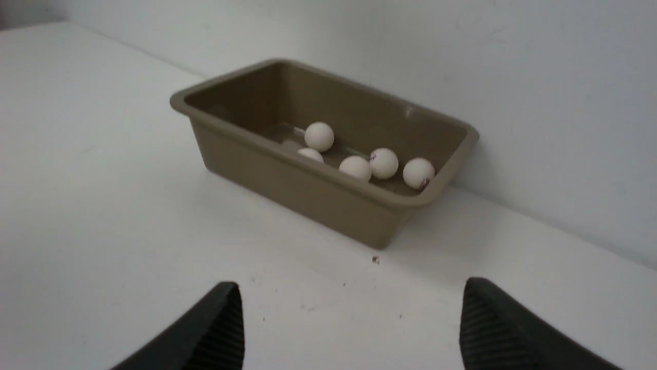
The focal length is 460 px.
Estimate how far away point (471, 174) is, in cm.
62.1
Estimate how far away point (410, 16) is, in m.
0.568
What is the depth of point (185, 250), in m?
0.444
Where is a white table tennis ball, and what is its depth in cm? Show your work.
Position in the image: (418, 168)
Endpoints: (407, 184), (429, 162)
Apparent size = sqrt((429 - 407)**2 + (184 - 162)**2) = 31 px
Physical size ~ 3.9 cm
Depth = focal length * physical size / apparent size = 460 * 3.9 / 31 = 57.9 cm
